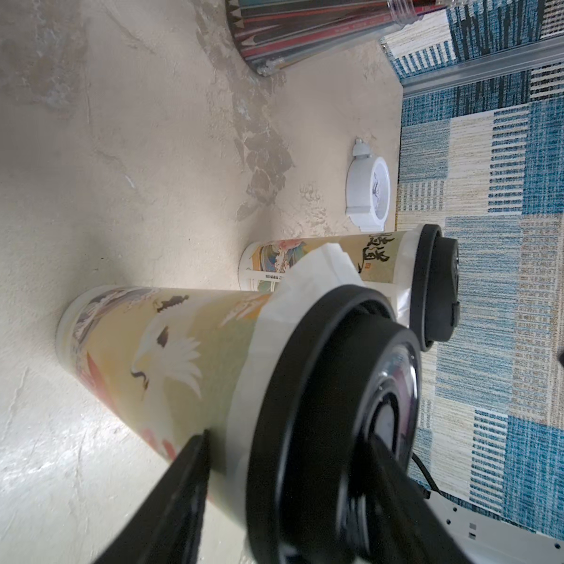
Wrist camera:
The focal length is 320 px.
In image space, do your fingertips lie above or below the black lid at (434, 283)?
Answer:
below
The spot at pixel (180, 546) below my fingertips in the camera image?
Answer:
yes
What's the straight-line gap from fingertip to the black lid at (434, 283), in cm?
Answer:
17.5
